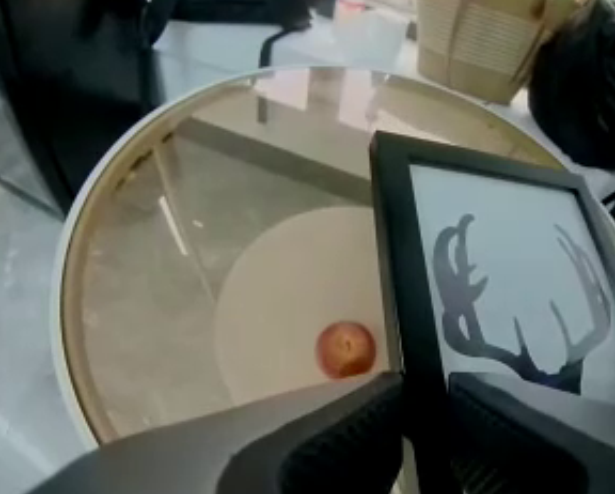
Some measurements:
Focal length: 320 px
Operator: I need the actual distance from pixel (598, 195) to pixel (310, 332), not the on-screen one.
Robot: 0.679 m.
Operator: Find the distance between pixel (398, 86) and the camera.
Robot: 0.468 m.
Operator: Who's closer to the camera, pixel (310, 332) or pixel (453, 469)?
Robot: Pixel (453, 469).
Operator: How far back from the lens is pixel (598, 195)?
Robot: 0.515 m.
Operator: Camera distance of pixel (242, 294)?
Robot: 0.510 m.
Operator: What's the length of the vector from pixel (398, 86) to pixel (481, 212)?
Robot: 0.425 m.
Operator: I'd like to know the distance between pixel (453, 469) and pixel (242, 294).
Robot: 0.441 m.
